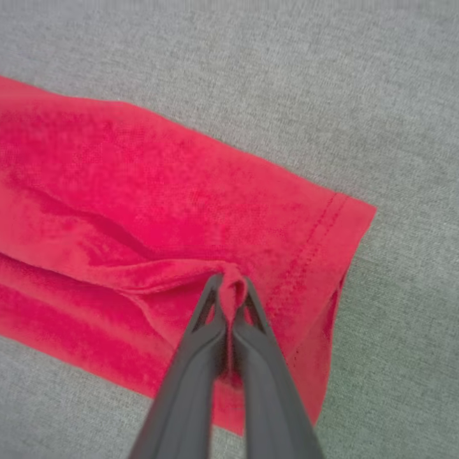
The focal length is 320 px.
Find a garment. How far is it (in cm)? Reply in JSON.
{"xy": [42, 209], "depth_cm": 14.7}
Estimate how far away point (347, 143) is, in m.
0.15
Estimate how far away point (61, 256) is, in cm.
13.9
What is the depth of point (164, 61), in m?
0.17
